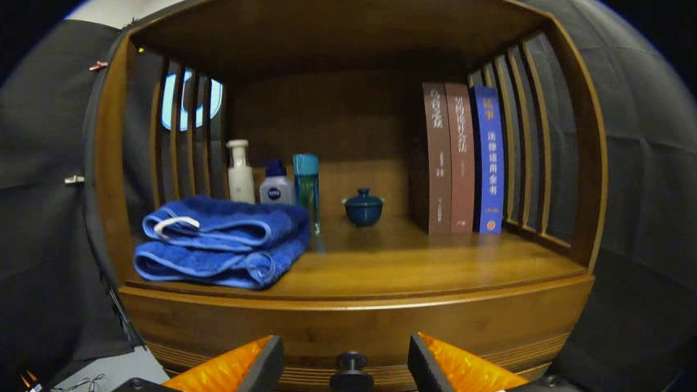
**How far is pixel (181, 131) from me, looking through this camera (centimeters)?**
35 cm

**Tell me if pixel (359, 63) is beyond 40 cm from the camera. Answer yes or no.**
yes

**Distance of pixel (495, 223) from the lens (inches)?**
14 in

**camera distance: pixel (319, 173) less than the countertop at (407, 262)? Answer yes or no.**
no

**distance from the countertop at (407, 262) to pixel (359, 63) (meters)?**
0.45 m

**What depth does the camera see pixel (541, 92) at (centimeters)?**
27 cm

